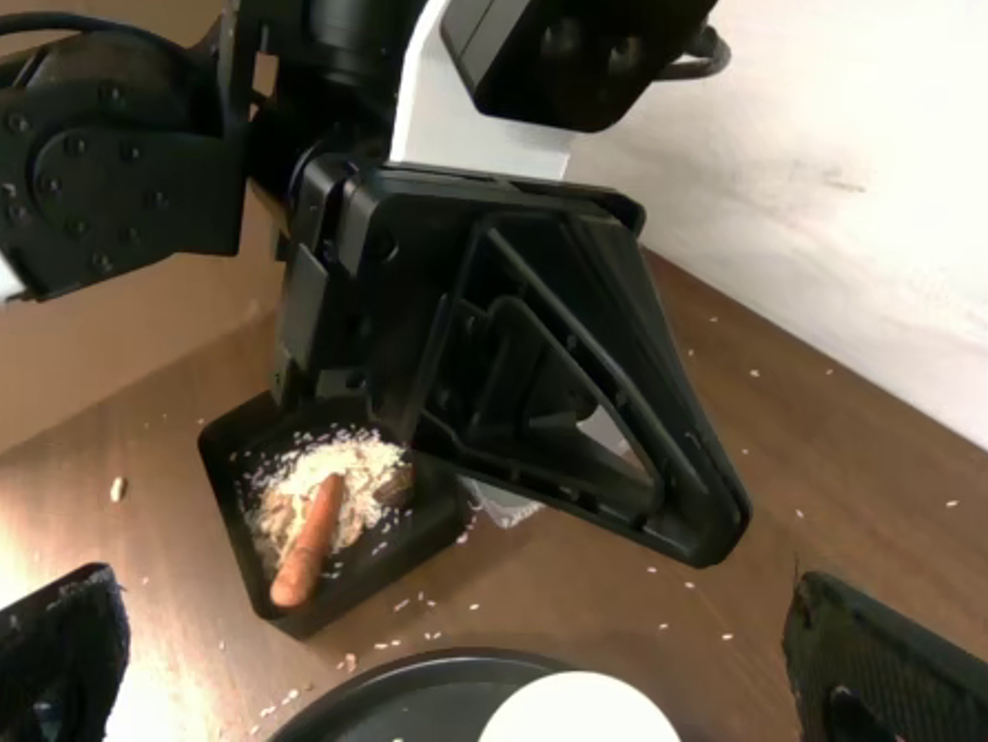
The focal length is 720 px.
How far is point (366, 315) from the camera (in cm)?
16.2
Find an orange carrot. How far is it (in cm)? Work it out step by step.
Pixel: (315, 541)
Edges: (281, 611), (342, 480)
Size in pixels = √((342 - 281)² + (611 - 480)²) = 145 px
Actual size ≈ 12.6 cm
Distance from the camera = focal length · actual size / size in pixels = 720 · 12.6 / 145 = 62.6 cm
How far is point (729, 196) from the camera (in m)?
0.64
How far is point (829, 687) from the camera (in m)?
0.08
